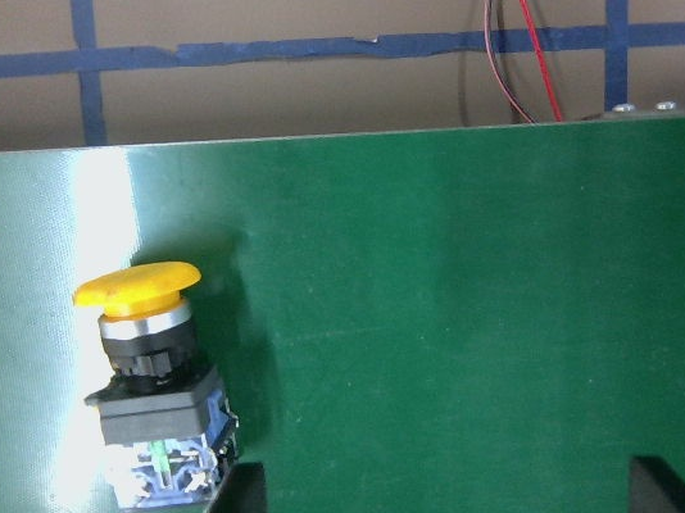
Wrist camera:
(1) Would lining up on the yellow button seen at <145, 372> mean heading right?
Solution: no
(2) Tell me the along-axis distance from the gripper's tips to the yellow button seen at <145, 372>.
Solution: Close to 33 mm.
